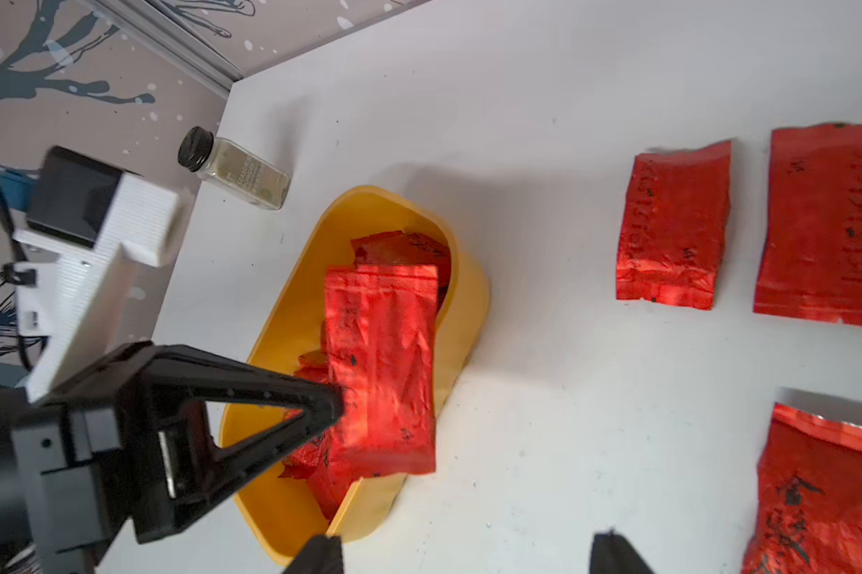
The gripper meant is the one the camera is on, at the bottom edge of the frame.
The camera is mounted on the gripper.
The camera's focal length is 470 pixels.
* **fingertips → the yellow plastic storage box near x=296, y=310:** 34 centimeters
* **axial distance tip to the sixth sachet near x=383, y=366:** 13 centimeters
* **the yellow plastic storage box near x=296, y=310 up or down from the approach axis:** Down
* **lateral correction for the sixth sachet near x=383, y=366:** Left
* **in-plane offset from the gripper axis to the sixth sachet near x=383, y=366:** 4 centimeters to the left and 5 centimeters down
